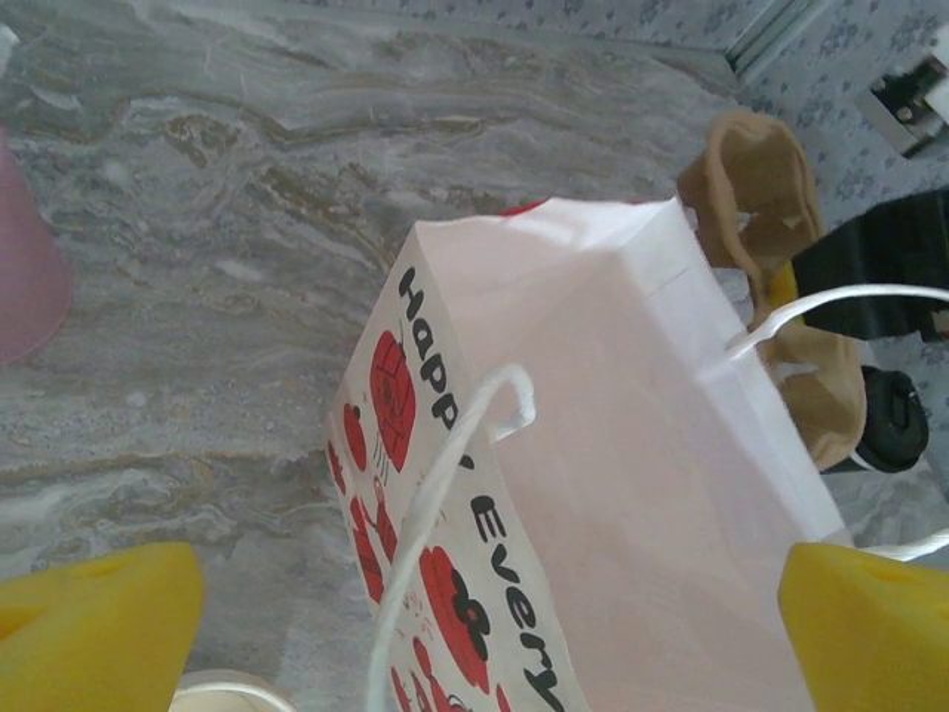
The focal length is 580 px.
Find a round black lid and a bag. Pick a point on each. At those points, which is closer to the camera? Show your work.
Round black lid: pixel (894, 441), depth ≈ 45.2 cm
Bag: pixel (604, 549), depth ≈ 32.3 cm
Depths: 32.3 < 45.2
Closer: bag
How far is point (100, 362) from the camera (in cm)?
36.7
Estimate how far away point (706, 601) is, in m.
0.263
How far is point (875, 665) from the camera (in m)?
0.071
